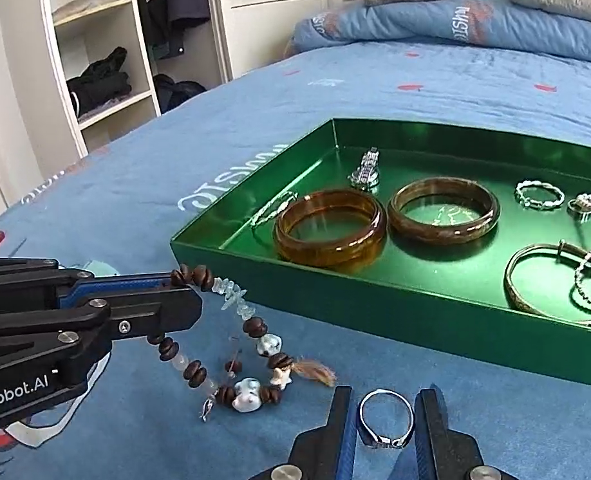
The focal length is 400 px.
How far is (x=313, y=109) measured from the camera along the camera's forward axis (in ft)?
1.836

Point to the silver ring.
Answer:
[384,422]

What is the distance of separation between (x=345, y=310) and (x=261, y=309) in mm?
56

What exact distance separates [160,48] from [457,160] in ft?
4.664

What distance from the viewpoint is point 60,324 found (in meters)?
0.111

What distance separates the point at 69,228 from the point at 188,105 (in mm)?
527

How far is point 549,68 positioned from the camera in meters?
0.728

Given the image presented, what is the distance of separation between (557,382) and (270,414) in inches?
5.12

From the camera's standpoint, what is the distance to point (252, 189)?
30.1 centimetres

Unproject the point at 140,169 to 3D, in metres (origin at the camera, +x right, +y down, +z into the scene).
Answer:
(-0.218, -0.101, 0.517)

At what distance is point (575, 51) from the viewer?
86.1 cm

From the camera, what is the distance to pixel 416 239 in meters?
0.241

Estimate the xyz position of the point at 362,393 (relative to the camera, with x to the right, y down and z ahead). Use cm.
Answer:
(2.8, 6.6, 16.1)

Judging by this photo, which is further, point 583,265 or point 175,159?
point 175,159

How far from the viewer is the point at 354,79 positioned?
711 mm

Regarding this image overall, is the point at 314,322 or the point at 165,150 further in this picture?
the point at 165,150

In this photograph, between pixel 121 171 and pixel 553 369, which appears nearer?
pixel 553 369

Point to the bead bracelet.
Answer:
(237, 349)

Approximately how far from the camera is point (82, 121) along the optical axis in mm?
1181

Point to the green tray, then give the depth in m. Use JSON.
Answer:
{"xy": [440, 316], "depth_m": 0.158}
